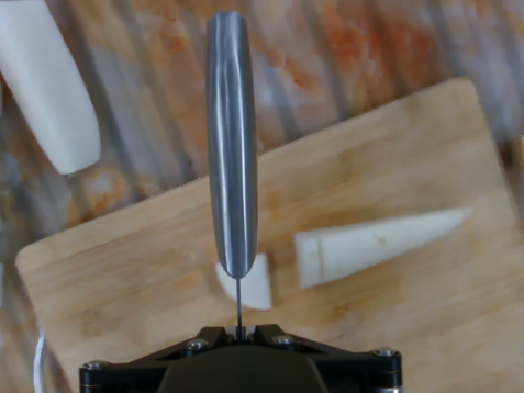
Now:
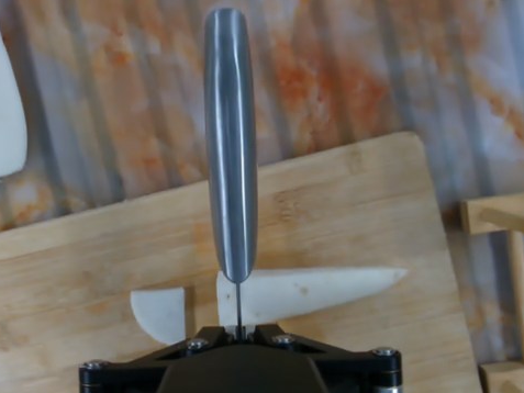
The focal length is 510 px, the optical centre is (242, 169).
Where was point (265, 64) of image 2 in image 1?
[313, 31]
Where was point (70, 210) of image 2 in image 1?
[145, 194]
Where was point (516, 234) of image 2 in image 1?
out of view
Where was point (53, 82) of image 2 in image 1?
[112, 75]
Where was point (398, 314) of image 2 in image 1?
[467, 251]
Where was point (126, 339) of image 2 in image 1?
[214, 309]
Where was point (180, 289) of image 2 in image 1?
[262, 255]
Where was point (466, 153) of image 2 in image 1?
[513, 92]
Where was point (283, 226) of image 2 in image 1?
[352, 183]
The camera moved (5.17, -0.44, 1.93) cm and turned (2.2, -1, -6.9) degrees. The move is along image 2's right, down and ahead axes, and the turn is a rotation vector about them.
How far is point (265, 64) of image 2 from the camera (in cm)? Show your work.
Same point in image 1: (313, 31)
Lens distortion: small
With the camera's turn undone = (313, 31) rotated by (-2.2, 1, 6.9) degrees = (336, 61)
Parallax in x = 336 − 265 = 71 px
Pixels from centre = 336 − 242 = 94 px
Depth = (focal length × move right − pixels from centre × move ahead) / parallax = (510 × 5.17 − 94 × 1.93) / 71 = (2636.7 − 181.42) / 71 = 2455.28 / 71 = 34.6 cm
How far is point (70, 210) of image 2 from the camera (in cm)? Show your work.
Same point in image 1: (145, 194)
Lens distortion: small
With the camera's turn undone = (145, 194) rotated by (-2.2, 1, 6.9) degrees = (151, 202)
Parallax in x = 151 − 70 = 81 px
Pixels from centre = 151 − 242 = -91 px
Depth = (focal length × move right − pixels from centre × move ahead) / parallax = (510 × 5.17 − (-91) × 1.93) / 81 = (2636.7 − (-175.63)) / 81 = 2812.33 / 81 = 34.7 cm
